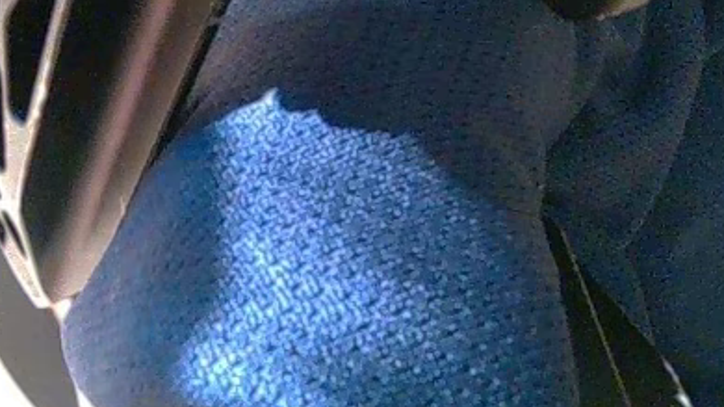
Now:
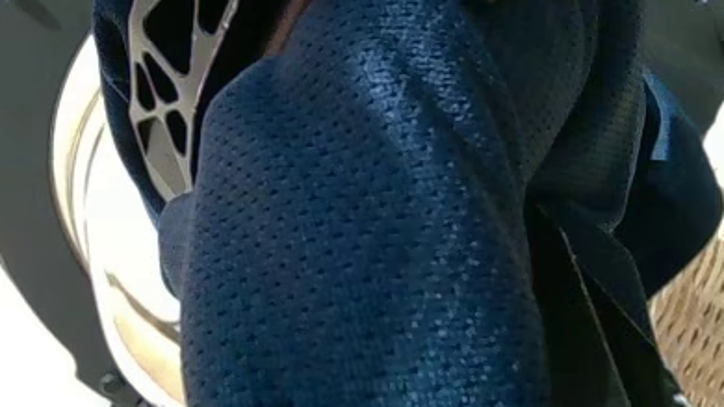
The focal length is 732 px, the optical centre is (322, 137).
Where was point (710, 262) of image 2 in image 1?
hidden
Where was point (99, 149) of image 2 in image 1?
hidden
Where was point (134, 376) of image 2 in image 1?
out of view
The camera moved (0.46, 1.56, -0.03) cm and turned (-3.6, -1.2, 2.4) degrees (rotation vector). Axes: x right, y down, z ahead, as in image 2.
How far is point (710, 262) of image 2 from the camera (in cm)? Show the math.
Same point in image 1: hidden, so can't triangulate
Depth ≈ 25.8 cm
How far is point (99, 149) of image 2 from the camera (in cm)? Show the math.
Same point in image 1: hidden, so can't triangulate
Depth ≈ 32.2 cm
